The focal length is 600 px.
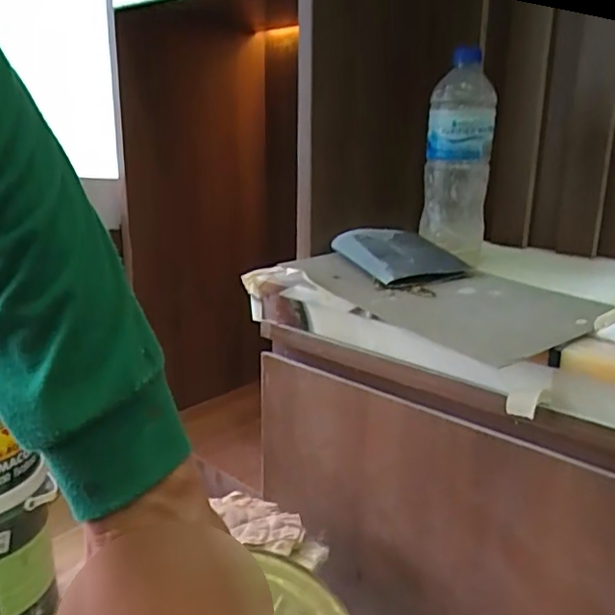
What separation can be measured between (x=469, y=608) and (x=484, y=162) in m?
0.504

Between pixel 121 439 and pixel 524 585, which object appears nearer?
pixel 121 439

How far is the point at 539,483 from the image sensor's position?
526mm

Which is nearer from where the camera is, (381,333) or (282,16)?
(381,333)

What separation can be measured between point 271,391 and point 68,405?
0.524 metres

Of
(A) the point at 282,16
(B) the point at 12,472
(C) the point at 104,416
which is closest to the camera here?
(C) the point at 104,416

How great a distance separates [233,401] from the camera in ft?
4.143

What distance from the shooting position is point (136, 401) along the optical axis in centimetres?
26.2

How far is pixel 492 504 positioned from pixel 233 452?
58.5cm

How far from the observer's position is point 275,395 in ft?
2.521

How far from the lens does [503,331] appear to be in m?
0.536

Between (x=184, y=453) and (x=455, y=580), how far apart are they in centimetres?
44.6

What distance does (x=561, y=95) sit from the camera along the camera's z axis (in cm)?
92.7

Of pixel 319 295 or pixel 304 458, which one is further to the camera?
pixel 304 458

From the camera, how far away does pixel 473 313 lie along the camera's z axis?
57.1 centimetres

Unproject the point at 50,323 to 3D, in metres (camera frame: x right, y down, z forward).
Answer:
(-0.109, 0.007, 0.256)

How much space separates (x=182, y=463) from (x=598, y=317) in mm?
392

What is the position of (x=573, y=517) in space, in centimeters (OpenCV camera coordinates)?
(22.5, 17.8, 51.0)

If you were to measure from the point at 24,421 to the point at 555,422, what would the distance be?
0.412 m

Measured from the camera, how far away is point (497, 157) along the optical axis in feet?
3.312

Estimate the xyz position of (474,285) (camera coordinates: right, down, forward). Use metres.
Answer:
(0.176, -0.023, 0.637)

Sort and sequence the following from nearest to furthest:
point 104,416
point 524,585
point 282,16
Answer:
1. point 104,416
2. point 524,585
3. point 282,16

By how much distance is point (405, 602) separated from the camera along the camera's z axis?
661 millimetres
